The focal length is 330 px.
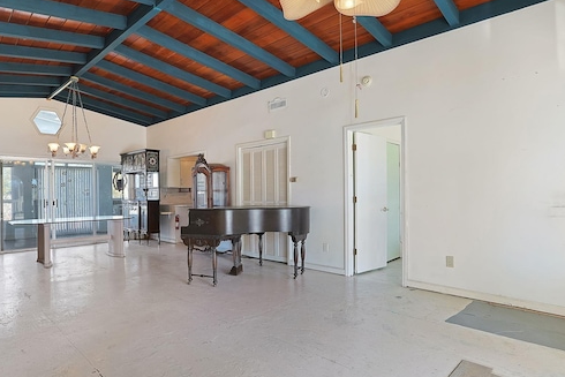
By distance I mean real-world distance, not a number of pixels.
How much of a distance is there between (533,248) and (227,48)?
440 cm

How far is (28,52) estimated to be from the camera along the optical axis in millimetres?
4696

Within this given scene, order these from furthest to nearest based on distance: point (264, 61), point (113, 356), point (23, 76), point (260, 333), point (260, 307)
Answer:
point (23, 76), point (264, 61), point (260, 307), point (260, 333), point (113, 356)

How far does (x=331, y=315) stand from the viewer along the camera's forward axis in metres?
3.18

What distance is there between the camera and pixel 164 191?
811cm

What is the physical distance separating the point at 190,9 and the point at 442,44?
287 cm

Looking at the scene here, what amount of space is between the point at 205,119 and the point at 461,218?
16.5 ft

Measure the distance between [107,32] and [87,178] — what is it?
14.6 feet

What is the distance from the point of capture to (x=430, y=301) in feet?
11.8

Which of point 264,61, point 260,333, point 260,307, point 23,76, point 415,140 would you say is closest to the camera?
point 260,333

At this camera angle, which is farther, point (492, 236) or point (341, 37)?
point (341, 37)

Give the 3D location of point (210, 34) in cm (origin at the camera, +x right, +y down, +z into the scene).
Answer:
(-92, -194, 419)

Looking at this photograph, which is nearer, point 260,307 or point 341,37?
point 260,307

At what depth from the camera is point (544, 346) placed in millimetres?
2599

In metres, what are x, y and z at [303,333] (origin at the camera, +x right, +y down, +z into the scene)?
(0.17, 1.21, 2.75)

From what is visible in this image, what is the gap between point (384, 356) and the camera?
7.84ft

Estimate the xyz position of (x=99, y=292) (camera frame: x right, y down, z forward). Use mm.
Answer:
(-2179, 1235, 3785)

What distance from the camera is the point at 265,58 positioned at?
477 cm

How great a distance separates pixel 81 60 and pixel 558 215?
257 inches

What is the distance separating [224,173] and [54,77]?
12.3 ft

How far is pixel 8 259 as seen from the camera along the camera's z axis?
563cm

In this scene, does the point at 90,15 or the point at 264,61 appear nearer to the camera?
the point at 90,15

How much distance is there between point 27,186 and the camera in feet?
22.6
